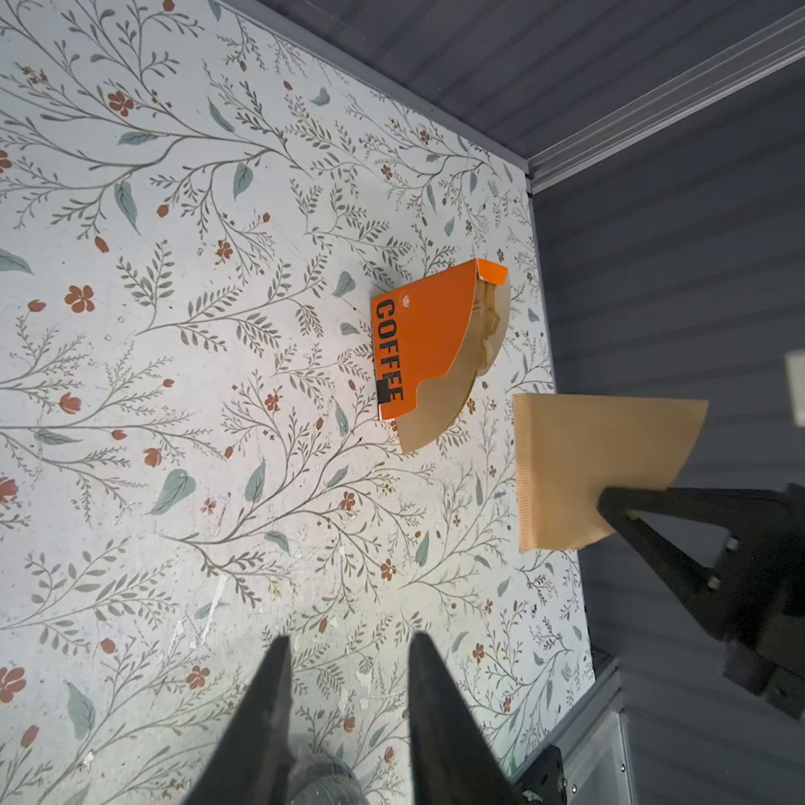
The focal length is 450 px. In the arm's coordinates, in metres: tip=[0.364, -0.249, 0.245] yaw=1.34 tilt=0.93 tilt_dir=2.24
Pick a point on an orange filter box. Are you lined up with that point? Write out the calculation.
Orange filter box: pixel (429, 335)
Where the gripper would land if lowered straight down: (94, 563)
Error right in the picture ≈ 0.221 m
Error up in the picture ≈ 0.163 m
Picture right, in the arm's axes = (cos(yaw), sin(yaw)) = (cos(1.34), sin(1.34)) = (0.229, 0.973)
Picture up, in the arm's axes = (-sin(yaw), cos(yaw)) = (-0.973, 0.229)
Move = error right * picture right + error up * picture up = 0.221 * (0.229, 0.973) + 0.163 * (-0.973, 0.229) = (-0.108, 0.252) m
Goal = tip + move = (0.364, -0.249) + (-0.108, 0.252) = (0.256, 0.003) m
Distance to move = sqrt((-0.108)^2 + 0.252^2) = 0.274 m
Lined up (within 0.02 m)? 0.274 >= 0.02, so no
